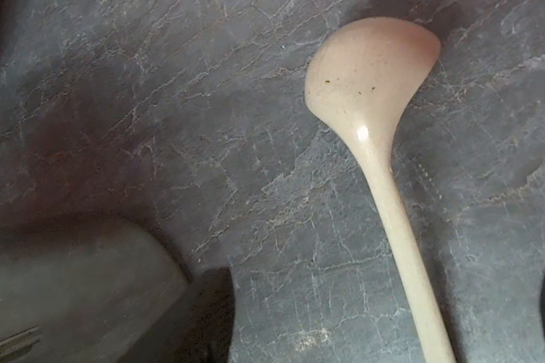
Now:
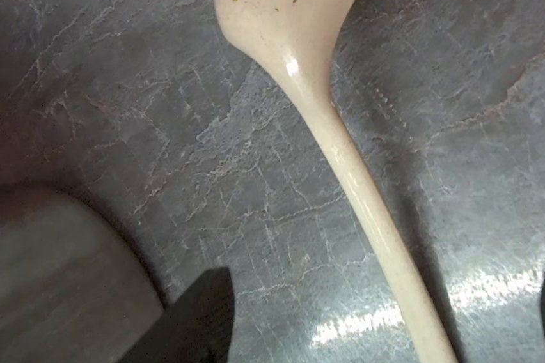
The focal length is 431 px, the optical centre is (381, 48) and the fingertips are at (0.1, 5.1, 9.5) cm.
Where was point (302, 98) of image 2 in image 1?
[368, 162]
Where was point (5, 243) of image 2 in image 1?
[72, 266]
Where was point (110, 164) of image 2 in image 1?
[182, 204]
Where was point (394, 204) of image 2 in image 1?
[427, 263]
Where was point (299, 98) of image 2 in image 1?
[366, 162]
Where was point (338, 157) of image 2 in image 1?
[390, 214]
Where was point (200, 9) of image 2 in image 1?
[280, 83]
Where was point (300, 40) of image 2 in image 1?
[372, 117]
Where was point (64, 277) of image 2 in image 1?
[121, 304]
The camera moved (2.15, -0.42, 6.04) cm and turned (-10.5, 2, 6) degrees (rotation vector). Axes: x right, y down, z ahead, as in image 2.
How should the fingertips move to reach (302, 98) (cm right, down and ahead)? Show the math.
Match in image 1: (368, 162)
Lens distortion: small
With the camera's turn undone = (368, 162) rotated by (10.5, -2, -6) degrees = (361, 82)
Shift in x = 361 − 302 = 59 px
Pixels from centre = 361 − 381 = -20 px
Depth = (focal length × move right − pixels from centre × move ahead) ÷ shift = (431 × 2.15 − (-20) × 6.04) ÷ 59 = (926.65 − (-120.8)) ÷ 59 = 1047.45 ÷ 59 = 17.8 cm
Right of the camera ≈ -3.3 cm
Down from the camera ≈ 1.9 cm
From the fingertips = (right, down, depth) − fingertips = (-3.3, 1.9, 17.8) − (0.1, 5.1, 9.5) = (-3.4, -3.2, 8.3) cm
Between the fingers? no
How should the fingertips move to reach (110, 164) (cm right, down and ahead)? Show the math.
Match in image 1: (182, 204)
Lens distortion: small
With the camera's turn undone = (182, 204) rotated by (10.5, -2, -6) degrees = (187, 141)
Shift in x = 187 − 110 = 77 px
Pixels from centre = 187 − 381 = -194 px
Depth = (focal length × move right − pixels from centre × move ahead) ÷ shift = (431 × 2.15 − (-194) × 6.04) ÷ 77 = (926.65 − (-1171.76)) ÷ 77 = 2098.41 ÷ 77 = 27.3 cm
Right of the camera ≈ -17.2 cm
Down from the camera ≈ 6.9 cm
From the fingertips = (right, down, depth) − fingertips = (-17.2, 6.9, 27.3) − (0.1, 5.1, 9.5) = (-17.3, 1.8, 17.8) cm
Between the fingers? no
